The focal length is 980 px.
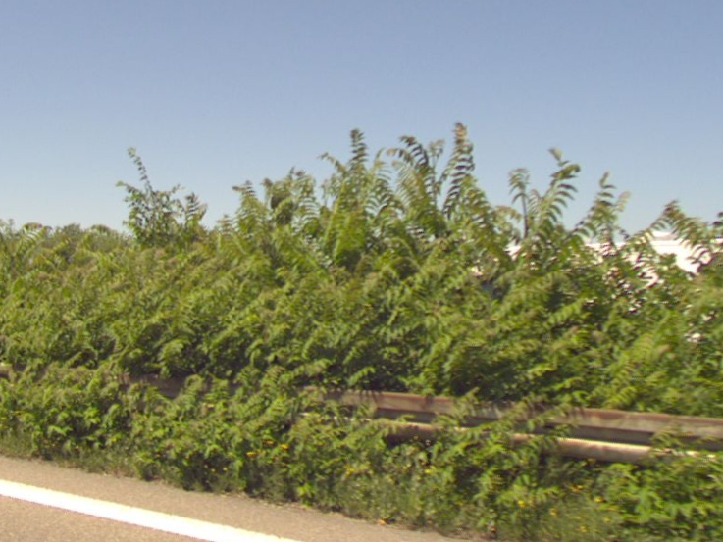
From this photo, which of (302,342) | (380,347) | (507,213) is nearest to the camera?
(380,347)

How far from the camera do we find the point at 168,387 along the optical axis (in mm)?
7697

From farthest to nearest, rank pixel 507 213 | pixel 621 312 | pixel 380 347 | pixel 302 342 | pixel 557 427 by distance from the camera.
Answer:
pixel 507 213
pixel 302 342
pixel 380 347
pixel 621 312
pixel 557 427

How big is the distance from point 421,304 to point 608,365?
1.62 metres

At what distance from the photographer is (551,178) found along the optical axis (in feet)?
24.6

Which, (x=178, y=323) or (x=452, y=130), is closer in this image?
(x=178, y=323)

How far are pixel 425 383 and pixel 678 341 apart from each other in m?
1.54

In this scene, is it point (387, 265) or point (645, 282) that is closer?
point (645, 282)

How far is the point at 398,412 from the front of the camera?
21.9 ft

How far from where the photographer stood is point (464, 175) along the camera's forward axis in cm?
869

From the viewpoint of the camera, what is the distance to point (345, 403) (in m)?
6.71

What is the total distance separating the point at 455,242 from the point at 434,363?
1.01 metres

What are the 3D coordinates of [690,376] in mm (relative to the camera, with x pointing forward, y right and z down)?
(6199, 1903, 609)

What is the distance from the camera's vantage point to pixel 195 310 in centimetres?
802

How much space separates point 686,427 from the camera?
224 inches

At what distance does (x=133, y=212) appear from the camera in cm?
950

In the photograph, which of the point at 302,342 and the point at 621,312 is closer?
the point at 621,312

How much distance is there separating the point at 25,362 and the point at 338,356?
3.43 meters

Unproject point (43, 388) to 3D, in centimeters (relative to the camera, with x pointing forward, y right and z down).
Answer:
(852, -286, 104)

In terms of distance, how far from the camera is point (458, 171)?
8.70 m

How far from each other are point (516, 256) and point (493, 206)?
21.0 inches

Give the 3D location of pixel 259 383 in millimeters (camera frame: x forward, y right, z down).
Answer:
(7153, -752, 804)

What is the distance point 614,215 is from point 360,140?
7.23ft
